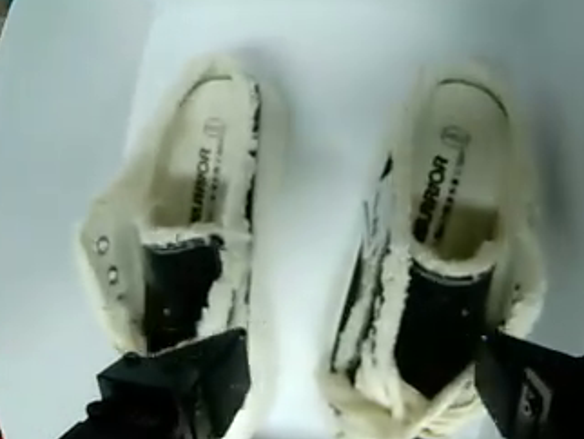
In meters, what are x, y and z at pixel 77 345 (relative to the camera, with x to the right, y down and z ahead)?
(-0.154, 0.088, 0.229)

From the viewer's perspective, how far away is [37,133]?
0.607 ft

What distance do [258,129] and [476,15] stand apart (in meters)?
0.170

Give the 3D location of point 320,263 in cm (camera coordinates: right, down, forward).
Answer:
(1.8, 2.8, 24.5)

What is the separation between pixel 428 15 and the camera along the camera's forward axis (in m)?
0.224

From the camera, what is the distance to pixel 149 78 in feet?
0.884

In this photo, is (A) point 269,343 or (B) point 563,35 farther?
(A) point 269,343

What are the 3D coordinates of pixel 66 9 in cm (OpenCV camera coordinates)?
(-14.5, -12.2, 17.9)

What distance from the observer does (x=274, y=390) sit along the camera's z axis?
0.255 meters

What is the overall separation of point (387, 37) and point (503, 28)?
0.276 feet

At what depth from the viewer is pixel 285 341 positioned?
0.253m

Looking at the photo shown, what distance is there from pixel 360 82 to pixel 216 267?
0.482ft

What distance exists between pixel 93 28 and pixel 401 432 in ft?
0.975

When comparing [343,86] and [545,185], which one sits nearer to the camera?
[545,185]

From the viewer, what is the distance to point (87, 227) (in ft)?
0.597

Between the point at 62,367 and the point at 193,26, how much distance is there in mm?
260

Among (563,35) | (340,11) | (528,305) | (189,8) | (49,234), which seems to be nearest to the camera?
(528,305)

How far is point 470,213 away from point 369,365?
0.331 ft

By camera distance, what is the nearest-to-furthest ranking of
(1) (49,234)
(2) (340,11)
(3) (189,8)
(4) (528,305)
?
(4) (528,305)
(1) (49,234)
(2) (340,11)
(3) (189,8)

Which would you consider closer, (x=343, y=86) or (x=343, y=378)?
(x=343, y=378)

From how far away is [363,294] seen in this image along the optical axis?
19.2 cm

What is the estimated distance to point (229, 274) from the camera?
16.1cm

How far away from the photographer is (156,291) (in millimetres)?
208
